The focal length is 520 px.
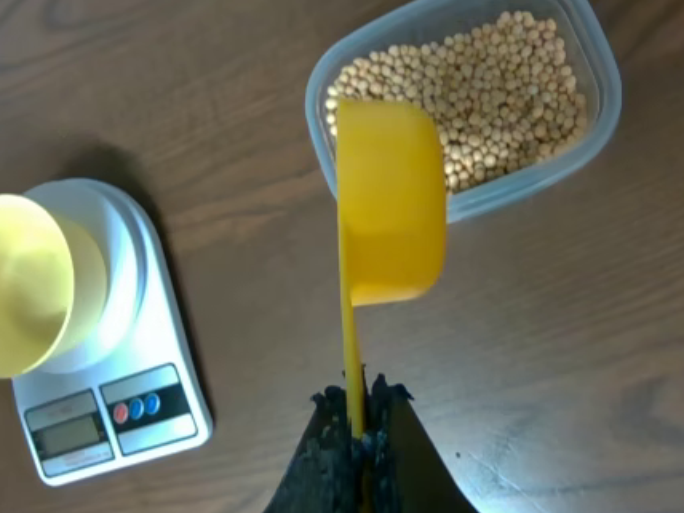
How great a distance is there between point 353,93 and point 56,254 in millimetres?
238

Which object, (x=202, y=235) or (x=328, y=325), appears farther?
(x=202, y=235)

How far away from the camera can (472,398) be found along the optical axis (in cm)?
33.2

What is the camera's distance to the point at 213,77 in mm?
399

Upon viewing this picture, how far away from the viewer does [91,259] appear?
0.342m

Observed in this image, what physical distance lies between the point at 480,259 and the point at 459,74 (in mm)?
116

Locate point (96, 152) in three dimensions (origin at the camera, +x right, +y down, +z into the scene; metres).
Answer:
(-0.201, -0.085, 0.425)

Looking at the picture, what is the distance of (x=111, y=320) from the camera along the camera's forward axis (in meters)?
0.366

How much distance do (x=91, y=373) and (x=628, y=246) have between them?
37.9 centimetres

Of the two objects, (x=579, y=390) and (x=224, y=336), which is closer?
(x=579, y=390)

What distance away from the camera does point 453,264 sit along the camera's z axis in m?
0.340

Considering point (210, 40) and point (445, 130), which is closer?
point (445, 130)

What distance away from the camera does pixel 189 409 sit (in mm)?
367

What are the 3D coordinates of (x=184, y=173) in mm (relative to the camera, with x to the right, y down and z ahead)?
(-121, -64, 400)

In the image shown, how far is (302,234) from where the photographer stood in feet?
1.215

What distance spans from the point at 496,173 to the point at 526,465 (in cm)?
18.2

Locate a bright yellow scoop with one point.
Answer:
[390, 205]

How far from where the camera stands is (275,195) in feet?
1.239
